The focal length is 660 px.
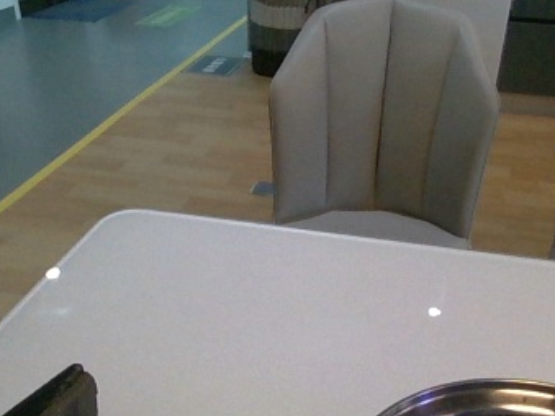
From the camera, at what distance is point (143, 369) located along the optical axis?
62.4 cm

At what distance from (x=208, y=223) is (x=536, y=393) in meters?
0.556

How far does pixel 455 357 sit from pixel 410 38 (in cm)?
84.7

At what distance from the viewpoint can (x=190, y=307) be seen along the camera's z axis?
2.338 ft

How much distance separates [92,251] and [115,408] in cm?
27.9

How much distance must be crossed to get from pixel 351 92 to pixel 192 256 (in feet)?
2.340

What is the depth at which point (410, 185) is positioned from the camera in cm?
144.5

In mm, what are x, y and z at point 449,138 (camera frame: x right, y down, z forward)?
(351, -141, 1333)

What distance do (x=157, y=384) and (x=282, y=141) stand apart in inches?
34.01

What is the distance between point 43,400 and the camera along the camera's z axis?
0.286 feet

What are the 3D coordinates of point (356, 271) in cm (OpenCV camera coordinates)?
(9.3, 7.5, 77.0)

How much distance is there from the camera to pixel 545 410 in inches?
14.78

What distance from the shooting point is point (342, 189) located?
1498 millimetres

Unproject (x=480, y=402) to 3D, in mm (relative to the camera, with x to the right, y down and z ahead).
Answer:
(122, 117, 381)

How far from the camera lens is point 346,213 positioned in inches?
58.99

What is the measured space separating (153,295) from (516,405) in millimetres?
453

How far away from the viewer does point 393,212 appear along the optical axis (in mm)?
1498

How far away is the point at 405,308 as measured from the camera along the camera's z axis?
0.705 metres
